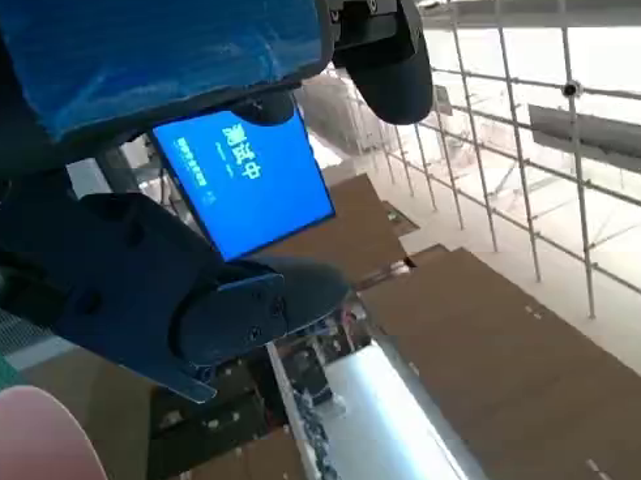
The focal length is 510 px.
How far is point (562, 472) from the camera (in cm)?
212.0
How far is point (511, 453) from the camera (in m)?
2.269
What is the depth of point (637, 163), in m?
2.900
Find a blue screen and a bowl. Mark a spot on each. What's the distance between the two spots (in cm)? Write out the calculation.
Blue screen: pixel (244, 176), depth ≈ 134.6 cm
Bowl: pixel (22, 466), depth ≈ 36.0 cm
Difference in the image plane ≈ 27.6 cm
Depth difference = 134.6 - 36.0 = 98.6 cm
Total distance = √(difference in the image plane² + depth difference²) = √(27.6² + 98.6²) = 102.4 cm
